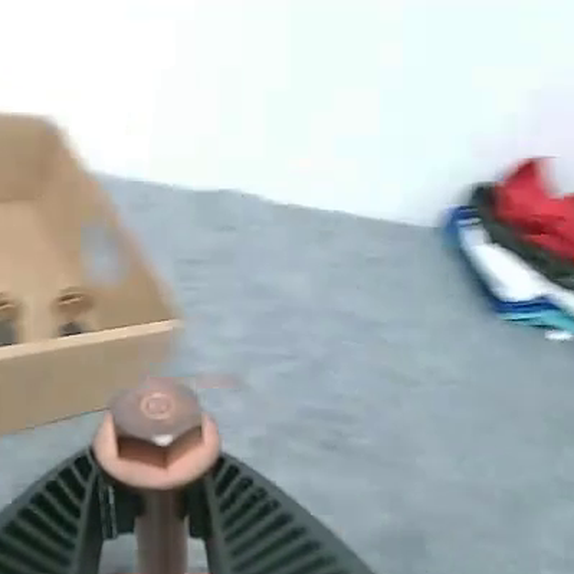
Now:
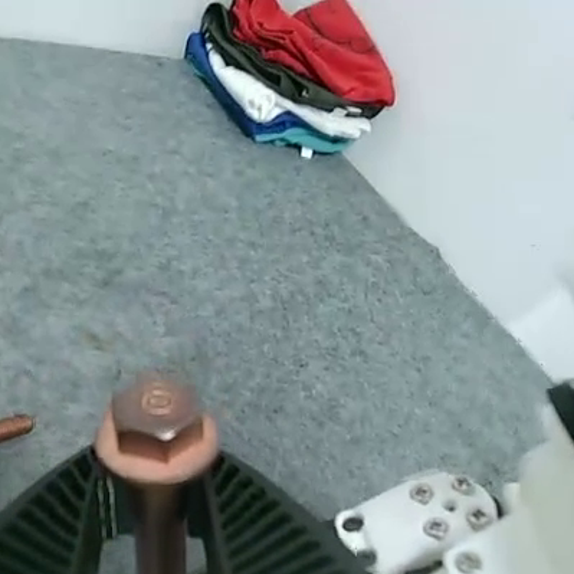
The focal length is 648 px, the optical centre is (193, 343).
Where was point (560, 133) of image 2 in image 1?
out of view
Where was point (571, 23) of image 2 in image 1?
out of view
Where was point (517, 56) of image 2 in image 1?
out of view
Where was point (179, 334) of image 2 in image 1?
[396, 510]
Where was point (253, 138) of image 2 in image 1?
[503, 316]
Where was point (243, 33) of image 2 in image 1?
[512, 213]
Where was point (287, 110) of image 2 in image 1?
[546, 291]
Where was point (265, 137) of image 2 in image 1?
[517, 316]
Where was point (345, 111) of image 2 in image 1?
out of view
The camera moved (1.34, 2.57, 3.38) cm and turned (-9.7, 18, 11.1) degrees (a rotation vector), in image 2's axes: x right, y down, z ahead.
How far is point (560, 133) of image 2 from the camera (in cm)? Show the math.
Same point in image 1: out of view, so can't triangulate
Estimated depth ≈ 58.4 cm
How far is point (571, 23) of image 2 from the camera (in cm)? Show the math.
Same point in image 1: out of view, so can't triangulate
Estimated depth ≈ 55.6 cm
